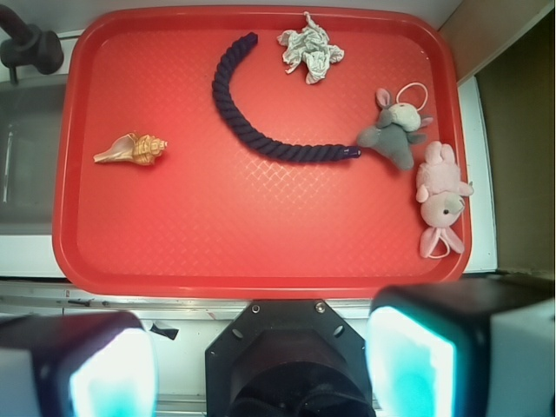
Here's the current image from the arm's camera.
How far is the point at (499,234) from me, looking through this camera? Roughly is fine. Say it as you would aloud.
Thirty centimetres
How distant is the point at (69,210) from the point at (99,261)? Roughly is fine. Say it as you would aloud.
Six centimetres
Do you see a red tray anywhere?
Yep
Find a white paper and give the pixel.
(312,51)
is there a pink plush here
Yep
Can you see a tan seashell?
Yep
